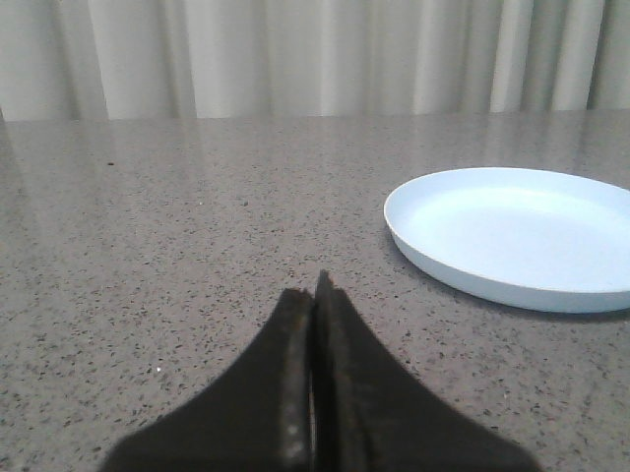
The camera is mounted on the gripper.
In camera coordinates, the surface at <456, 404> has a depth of 0.200 m.
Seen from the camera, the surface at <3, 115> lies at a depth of 0.715 m.
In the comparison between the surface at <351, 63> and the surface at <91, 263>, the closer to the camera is the surface at <91, 263>.
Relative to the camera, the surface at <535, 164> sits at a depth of 0.477 m.
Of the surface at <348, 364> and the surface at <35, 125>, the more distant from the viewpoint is the surface at <35, 125>.
